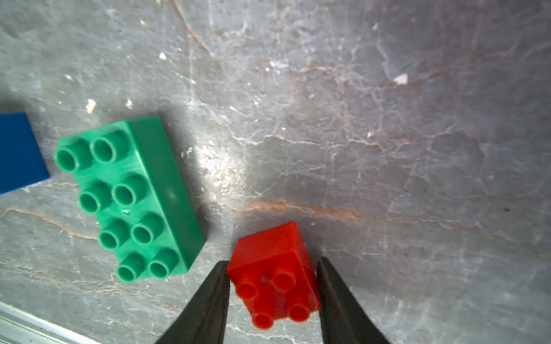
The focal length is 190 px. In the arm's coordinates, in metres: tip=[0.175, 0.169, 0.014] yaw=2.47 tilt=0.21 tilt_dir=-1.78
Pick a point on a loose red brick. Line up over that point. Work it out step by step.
Loose red brick: at (273, 283)
Spot straight below the gripper: (272, 277)
Offset right in the image ≈ 0.002 m
Offset up in the image ≈ 0.014 m (measured parallel to the ground, though from here the point appears below the landing spot)
Image right, in the arm's axes = (cos(yaw), sin(yaw)) = (cos(2.47), sin(2.47)) = (-0.783, 0.622)
Image up, in the arm's axes = (-sin(yaw), cos(yaw)) = (-0.622, -0.783)
Move = offset right × image right + offset up × image up = 0.002 × (-0.783, 0.622) + 0.014 × (-0.622, -0.783) = (-0.010, -0.010) m
Target = tip + move = (0.175, 0.169) + (-0.010, -0.010) = (0.165, 0.159) m
Length of the move = √((-0.010)² + (-0.010)²) = 0.014 m
Lined up before the move (within 0.02 m)? 0.014 < 0.02, so yes
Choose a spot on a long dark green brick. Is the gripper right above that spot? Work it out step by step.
Long dark green brick: at (131, 196)
Spot straight below the gripper: (272, 277)
Offset right in the image ≈ -0.053 m
Offset up in the image ≈ 0.045 m
Image right, in the arm's axes = (cos(yaw), sin(yaw)) = (cos(2.47), sin(2.47)) = (-0.783, 0.622)
Image up, in the arm's axes = (-sin(yaw), cos(yaw)) = (-0.622, -0.783)
Move = offset right × image right + offset up × image up = -0.053 × (-0.783, 0.622) + 0.045 × (-0.622, -0.783) = (0.014, -0.068) m
Target = tip + move = (0.175, 0.169) + (0.014, -0.068) = (0.189, 0.101) m
Length of the move = √(0.014² + (-0.068)²) = 0.069 m
Lined up (within 0.02 m)? 0.069 ≥ 0.02, so no
